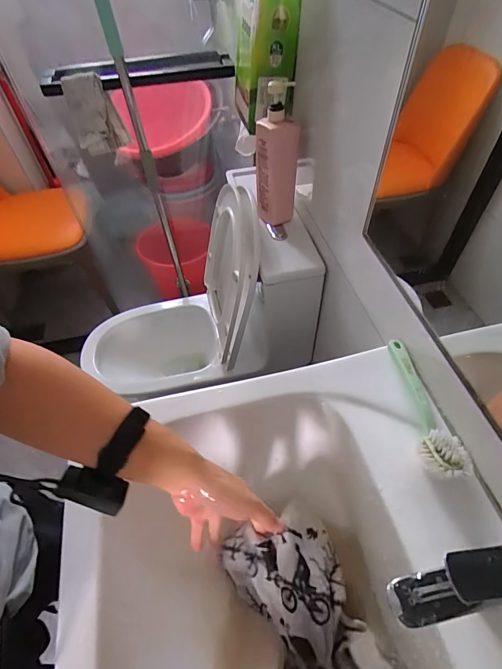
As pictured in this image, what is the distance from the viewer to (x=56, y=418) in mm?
350

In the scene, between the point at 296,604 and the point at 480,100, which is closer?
the point at 296,604

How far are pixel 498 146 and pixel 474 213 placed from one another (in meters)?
0.298

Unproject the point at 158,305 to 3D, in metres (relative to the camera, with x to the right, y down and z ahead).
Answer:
(-0.320, -0.099, 1.263)

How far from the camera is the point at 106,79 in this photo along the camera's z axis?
857 mm

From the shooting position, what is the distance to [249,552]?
1.539ft

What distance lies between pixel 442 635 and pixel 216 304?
1005 mm

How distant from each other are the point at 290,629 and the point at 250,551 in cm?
9.1

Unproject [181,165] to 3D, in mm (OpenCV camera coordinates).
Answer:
(-300, -733, 1580)

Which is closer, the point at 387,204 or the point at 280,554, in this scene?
the point at 280,554

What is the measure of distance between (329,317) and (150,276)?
0.815 metres

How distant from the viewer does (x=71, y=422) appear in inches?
13.87

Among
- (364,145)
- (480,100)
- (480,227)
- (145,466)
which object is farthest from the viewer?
(480,227)

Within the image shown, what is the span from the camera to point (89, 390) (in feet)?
1.190

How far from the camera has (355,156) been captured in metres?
1.096

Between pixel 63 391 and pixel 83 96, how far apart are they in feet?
2.660

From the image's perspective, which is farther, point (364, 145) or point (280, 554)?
point (364, 145)

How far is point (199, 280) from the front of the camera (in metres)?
1.561

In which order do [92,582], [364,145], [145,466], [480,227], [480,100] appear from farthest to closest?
[480,227] > [480,100] > [364,145] > [92,582] > [145,466]

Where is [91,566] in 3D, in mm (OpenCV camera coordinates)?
(-184, 267, 418)

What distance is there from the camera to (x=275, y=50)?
0.712m

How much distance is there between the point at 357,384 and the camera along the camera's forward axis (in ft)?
1.754

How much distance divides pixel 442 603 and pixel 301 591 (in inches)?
7.47
